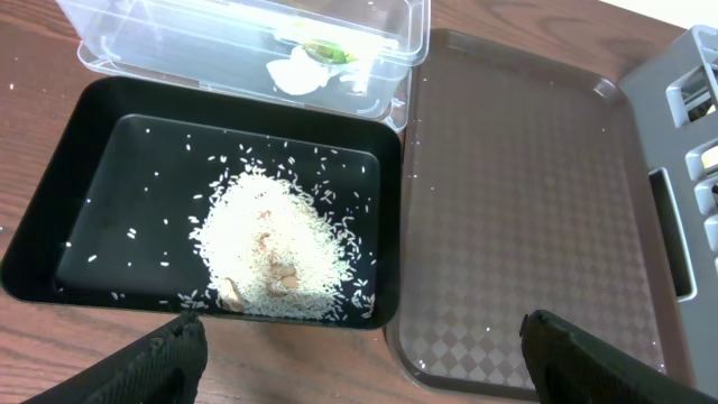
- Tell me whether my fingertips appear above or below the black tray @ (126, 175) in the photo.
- The fingertips appear below the black tray @ (126, 175) in the photo.
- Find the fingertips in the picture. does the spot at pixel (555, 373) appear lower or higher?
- The spot at pixel (555, 373) is lower in the picture.
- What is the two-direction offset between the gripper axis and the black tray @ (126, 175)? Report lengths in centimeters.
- The gripper should go 20.3 cm to the left and 4.4 cm down.
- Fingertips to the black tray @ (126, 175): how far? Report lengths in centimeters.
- That's about 30.2 cm.
